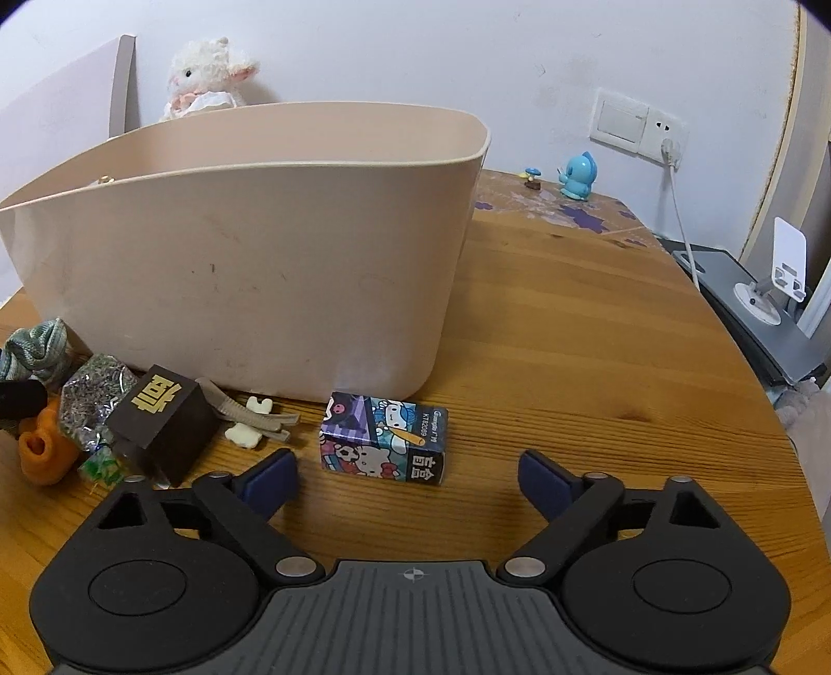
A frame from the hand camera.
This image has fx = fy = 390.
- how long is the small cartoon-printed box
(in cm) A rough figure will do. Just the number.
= 5
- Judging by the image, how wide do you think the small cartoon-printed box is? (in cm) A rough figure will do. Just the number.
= 3
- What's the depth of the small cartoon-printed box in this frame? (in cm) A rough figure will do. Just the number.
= 15
